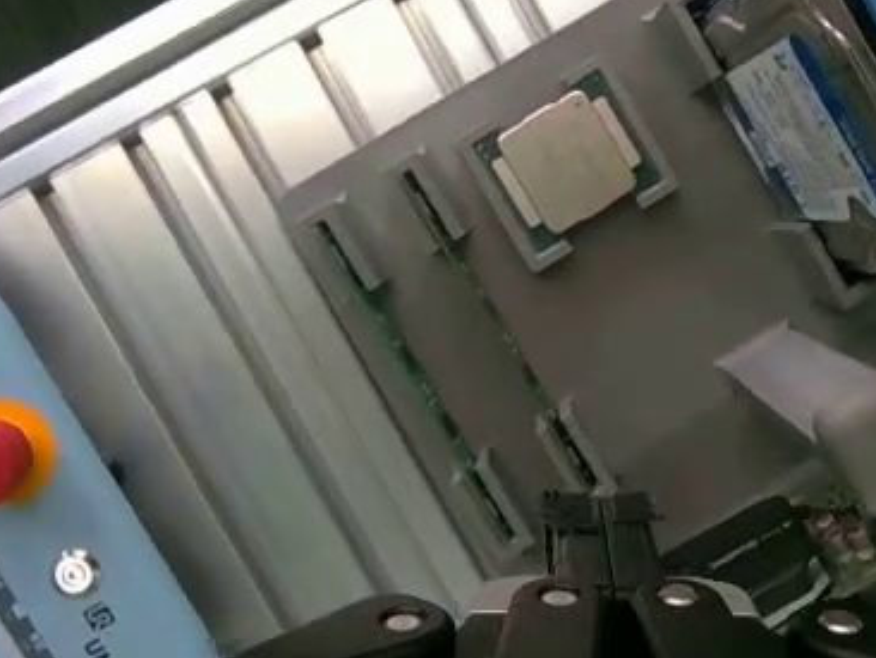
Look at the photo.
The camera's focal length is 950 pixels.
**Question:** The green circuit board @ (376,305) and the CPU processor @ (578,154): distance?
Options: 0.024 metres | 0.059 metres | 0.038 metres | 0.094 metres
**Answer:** 0.094 metres

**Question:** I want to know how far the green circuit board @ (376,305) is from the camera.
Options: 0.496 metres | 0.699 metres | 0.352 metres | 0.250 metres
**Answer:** 0.352 metres

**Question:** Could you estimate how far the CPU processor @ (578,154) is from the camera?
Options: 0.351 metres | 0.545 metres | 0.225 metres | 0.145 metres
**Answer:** 0.351 metres

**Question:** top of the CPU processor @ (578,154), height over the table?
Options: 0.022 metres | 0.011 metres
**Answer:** 0.022 metres

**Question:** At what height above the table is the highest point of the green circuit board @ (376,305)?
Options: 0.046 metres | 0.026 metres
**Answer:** 0.026 metres

